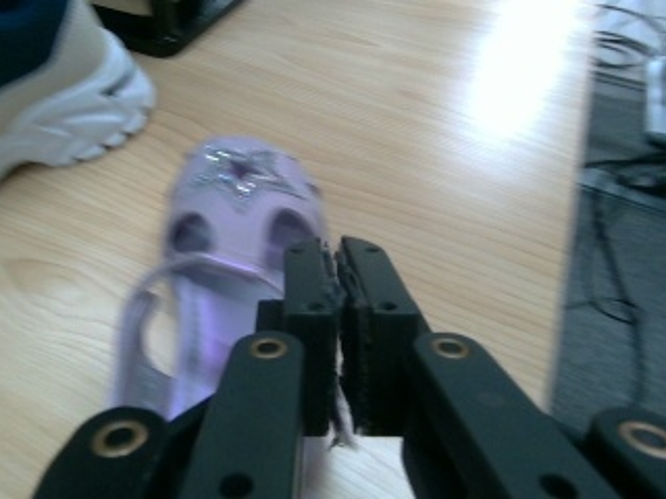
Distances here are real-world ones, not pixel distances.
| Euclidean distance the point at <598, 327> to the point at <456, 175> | 34 inches. |
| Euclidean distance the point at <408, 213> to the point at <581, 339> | 33 inches. |
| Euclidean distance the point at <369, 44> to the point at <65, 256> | 11 inches. |
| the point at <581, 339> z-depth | 37 inches. |
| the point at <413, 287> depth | 8 inches. |
